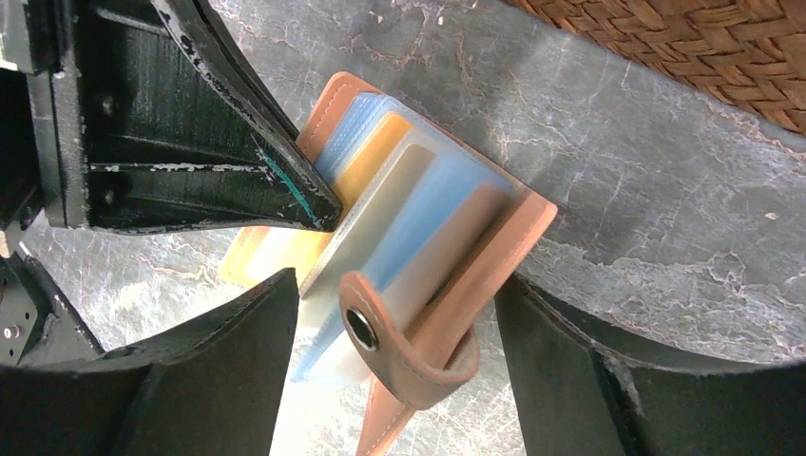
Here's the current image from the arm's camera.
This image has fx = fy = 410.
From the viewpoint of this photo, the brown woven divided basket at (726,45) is 4.2 inches away.
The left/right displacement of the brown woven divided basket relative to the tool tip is 3.4 inches right.
